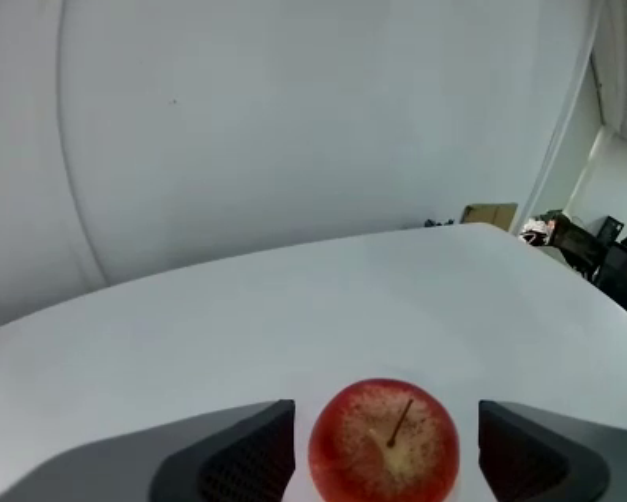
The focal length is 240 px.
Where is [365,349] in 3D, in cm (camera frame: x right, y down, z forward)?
(4.6, 9.2, 20.6)

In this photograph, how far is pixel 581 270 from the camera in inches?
43.38

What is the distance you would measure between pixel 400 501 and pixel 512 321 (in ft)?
0.911

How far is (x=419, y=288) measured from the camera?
0.938 feet

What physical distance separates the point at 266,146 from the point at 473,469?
0.488m

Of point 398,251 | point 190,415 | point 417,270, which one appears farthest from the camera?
point 398,251

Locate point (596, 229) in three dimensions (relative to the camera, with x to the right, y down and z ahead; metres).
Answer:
(4.877, -0.686, 2.386)

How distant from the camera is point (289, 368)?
193mm

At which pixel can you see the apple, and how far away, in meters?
[384, 457], 0.071 meters

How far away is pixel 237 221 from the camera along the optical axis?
0.443 m

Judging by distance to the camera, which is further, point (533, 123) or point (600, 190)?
point (600, 190)

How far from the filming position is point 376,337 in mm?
219

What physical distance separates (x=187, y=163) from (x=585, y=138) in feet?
13.541

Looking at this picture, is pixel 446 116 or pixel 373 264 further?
pixel 446 116

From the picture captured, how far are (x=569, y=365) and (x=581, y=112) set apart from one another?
10.622 feet

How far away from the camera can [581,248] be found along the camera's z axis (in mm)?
1094

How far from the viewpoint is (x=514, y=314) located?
9.21 inches

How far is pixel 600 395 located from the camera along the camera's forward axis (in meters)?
0.107
